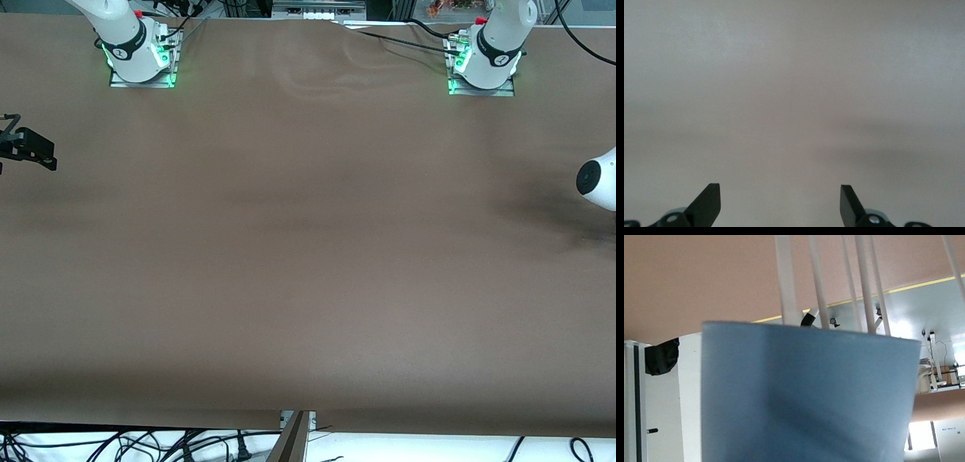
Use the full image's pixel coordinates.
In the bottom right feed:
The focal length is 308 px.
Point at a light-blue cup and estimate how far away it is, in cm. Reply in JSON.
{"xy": [809, 437], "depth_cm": 8.2}
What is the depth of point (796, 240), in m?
0.286
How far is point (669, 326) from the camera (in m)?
0.466
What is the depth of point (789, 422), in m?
0.081
